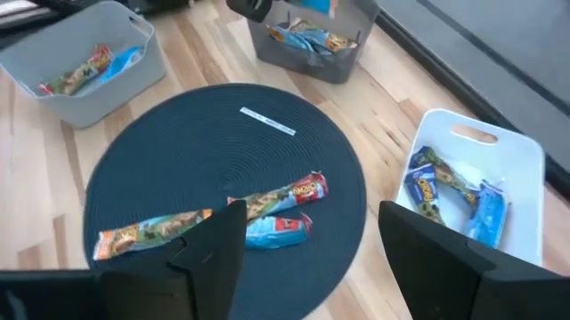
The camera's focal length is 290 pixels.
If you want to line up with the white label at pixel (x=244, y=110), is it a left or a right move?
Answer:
left
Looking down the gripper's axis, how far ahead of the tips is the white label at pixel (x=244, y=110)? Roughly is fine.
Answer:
37 centimetres
